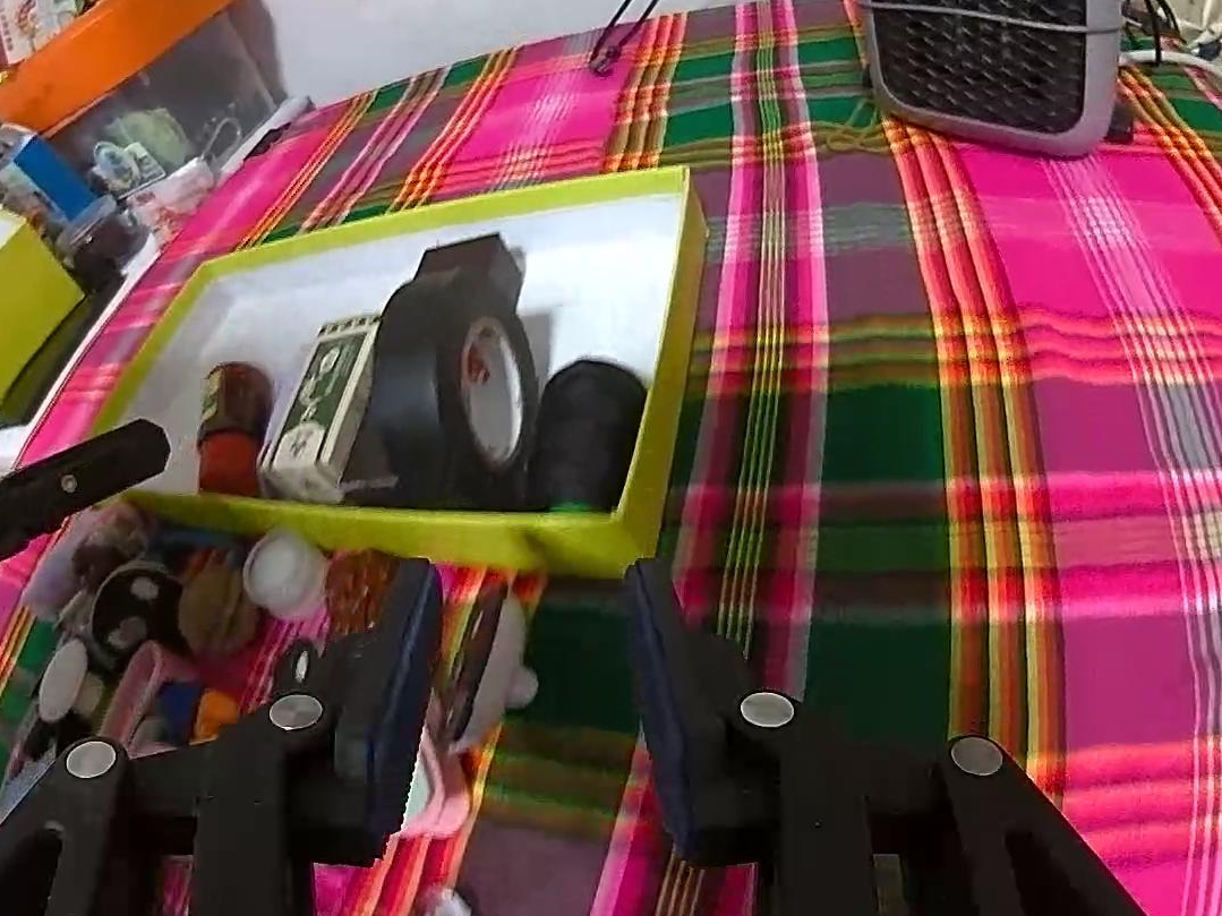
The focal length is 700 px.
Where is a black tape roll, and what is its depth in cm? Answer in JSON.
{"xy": [453, 357], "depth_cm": 17.6}
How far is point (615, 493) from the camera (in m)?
0.178
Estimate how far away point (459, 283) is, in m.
0.185
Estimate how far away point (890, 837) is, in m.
0.062
